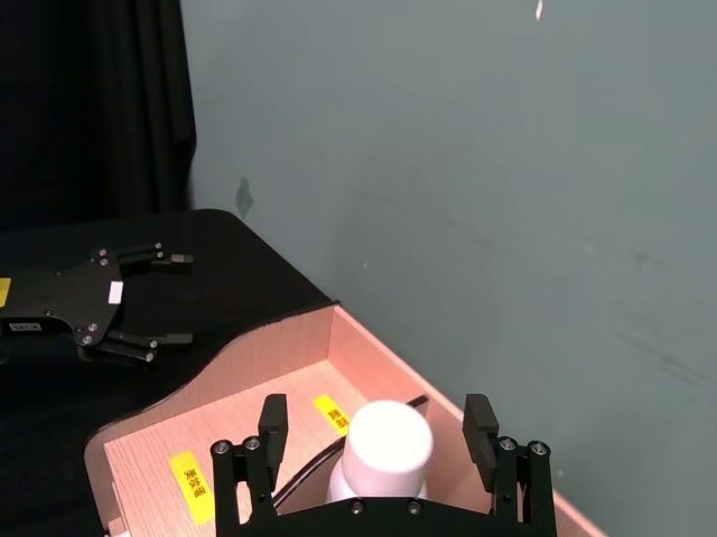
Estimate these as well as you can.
- Distance of the surface at (585, 474) from the lens? Reply in plain English.
- That's 363 mm.
- Report the depth value at the surface at (552, 328). Reply in plain English.
- It's 360 mm away.
- From the white-capped bottle at (387, 446), how far is the surface at (620, 317)? Reply in plain English.
- approx 230 mm
- please estimate depth for the white-capped bottle at (387, 446)
Reply in plain English.
- I'd estimate 174 mm.
